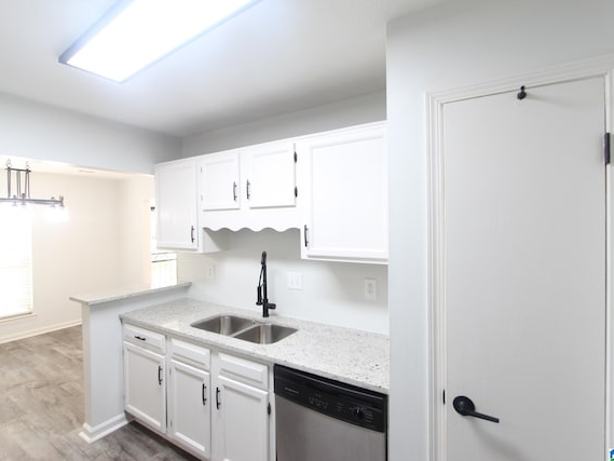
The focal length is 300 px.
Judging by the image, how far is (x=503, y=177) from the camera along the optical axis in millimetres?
1142

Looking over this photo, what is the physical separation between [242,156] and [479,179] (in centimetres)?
156

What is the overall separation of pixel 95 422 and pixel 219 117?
8.68ft

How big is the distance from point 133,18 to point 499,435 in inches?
84.0

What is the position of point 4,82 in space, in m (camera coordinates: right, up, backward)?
(-1.84, 0.90, -1.76)

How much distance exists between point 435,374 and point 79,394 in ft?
11.5

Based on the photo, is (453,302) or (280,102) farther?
(280,102)

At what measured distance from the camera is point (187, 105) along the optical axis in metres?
2.22

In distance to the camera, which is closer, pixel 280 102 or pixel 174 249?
pixel 280 102

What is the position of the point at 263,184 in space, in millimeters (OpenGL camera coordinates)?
(-305, 324, -2095)

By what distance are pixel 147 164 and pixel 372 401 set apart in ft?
8.71

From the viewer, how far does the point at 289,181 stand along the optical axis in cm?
198

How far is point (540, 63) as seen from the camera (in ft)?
3.56

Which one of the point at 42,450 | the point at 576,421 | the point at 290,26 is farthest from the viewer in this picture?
the point at 42,450

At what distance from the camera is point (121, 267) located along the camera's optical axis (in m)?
5.56

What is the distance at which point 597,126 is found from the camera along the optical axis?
1.02m

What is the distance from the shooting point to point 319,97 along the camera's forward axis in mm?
2128

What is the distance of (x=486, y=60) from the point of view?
116 cm

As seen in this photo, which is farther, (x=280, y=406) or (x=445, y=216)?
(x=280, y=406)

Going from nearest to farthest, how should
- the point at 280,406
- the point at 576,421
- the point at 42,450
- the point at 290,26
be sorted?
the point at 576,421 → the point at 290,26 → the point at 280,406 → the point at 42,450

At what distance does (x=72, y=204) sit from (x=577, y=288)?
6313 mm

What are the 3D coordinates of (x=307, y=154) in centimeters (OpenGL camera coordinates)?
(0, 47, -190)

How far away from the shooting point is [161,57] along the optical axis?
4.61 ft
